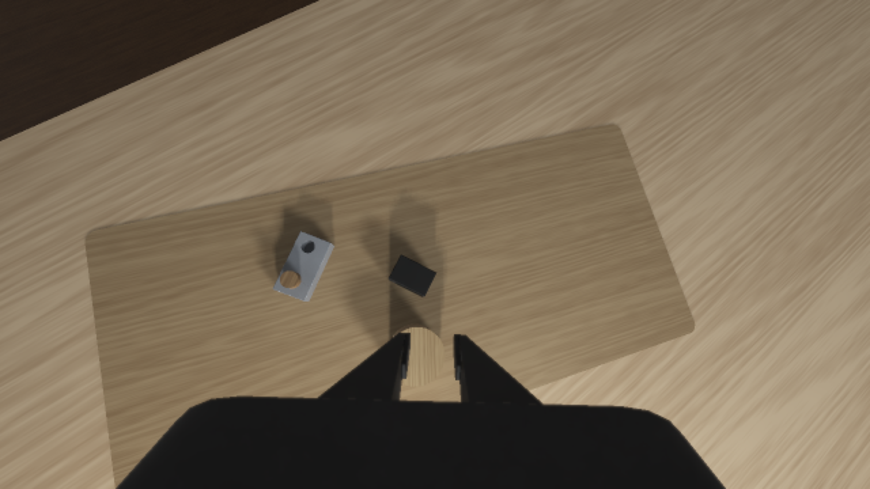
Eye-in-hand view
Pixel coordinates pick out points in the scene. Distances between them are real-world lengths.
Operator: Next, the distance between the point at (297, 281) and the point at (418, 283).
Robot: 0.128 m
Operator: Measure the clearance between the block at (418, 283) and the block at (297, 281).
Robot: 0.075 m
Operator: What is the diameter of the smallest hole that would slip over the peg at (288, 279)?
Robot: 0.018 m
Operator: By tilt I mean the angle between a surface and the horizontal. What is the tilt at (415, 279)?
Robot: 0 deg
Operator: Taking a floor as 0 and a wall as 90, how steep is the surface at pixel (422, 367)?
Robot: 0 deg
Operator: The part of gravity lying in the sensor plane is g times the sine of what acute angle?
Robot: 13 deg
